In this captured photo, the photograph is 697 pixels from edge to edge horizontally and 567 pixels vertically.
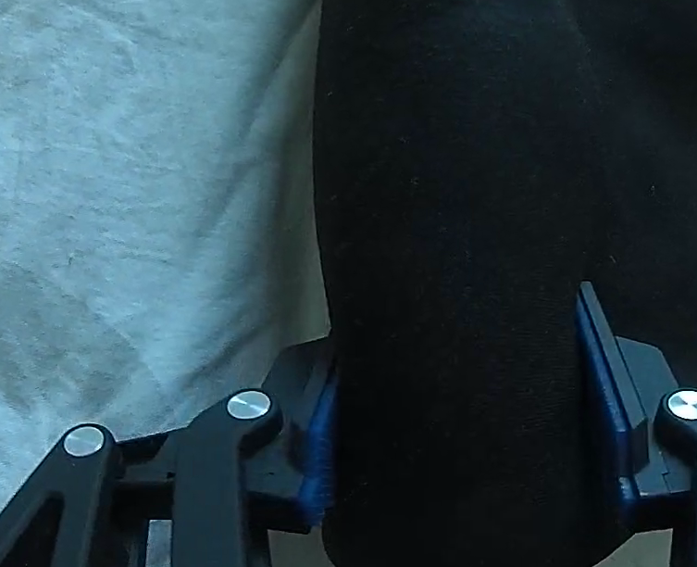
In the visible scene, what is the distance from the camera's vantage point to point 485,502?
0.09 metres

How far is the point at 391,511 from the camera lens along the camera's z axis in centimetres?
9.3

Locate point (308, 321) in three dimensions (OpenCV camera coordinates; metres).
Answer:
(-0.010, 0.009, 0.135)

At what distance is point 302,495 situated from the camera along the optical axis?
7.5cm

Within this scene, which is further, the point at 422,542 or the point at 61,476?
the point at 422,542

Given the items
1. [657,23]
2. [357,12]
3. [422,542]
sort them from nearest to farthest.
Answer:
[422,542]
[357,12]
[657,23]

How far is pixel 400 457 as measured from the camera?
3.69 inches

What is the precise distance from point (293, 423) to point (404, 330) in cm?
2.5

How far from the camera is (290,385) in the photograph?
0.10 meters

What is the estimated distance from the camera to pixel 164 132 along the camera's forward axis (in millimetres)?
128

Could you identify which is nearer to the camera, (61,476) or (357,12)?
(61,476)

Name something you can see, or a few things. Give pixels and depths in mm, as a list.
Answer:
- white patterned bedsheet (10, 20): 112 mm

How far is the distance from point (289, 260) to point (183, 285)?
0.03m

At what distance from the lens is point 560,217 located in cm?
10.7

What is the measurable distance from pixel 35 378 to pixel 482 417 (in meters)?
0.09

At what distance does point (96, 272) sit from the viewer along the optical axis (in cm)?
11.4

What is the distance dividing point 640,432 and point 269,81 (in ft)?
0.40

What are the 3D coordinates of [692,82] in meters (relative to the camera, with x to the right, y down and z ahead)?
(0.126, -0.070, 0.172)
